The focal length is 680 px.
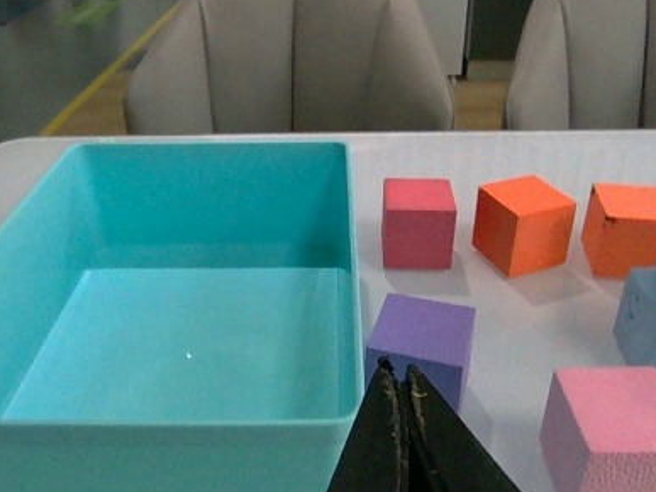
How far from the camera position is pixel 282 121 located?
1.059 m

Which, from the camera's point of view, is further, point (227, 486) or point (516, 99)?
point (516, 99)

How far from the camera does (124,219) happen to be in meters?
0.606

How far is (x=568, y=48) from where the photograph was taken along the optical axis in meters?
0.996

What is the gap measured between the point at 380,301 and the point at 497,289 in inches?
3.93

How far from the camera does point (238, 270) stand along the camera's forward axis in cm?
58.9

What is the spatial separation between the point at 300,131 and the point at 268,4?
0.199m

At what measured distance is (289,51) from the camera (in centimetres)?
103.0

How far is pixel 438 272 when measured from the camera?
59.0 cm

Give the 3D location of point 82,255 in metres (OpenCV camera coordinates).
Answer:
(-0.211, 0.008, 0.579)

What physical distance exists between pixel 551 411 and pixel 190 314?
0.279 metres

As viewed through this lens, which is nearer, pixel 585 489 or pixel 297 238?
pixel 585 489

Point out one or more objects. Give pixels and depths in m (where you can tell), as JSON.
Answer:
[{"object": "turquoise bin", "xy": [116, 457]}, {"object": "purple cube", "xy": [424, 340], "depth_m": 0.410}]

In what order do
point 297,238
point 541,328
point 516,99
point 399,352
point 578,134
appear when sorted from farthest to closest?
point 516,99 → point 578,134 → point 297,238 → point 541,328 → point 399,352

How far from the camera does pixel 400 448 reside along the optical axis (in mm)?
81

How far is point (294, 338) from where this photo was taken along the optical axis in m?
0.512

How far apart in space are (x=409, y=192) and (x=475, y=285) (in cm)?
9.6

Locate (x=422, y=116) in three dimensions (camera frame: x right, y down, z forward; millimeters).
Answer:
(132, -181, 941)
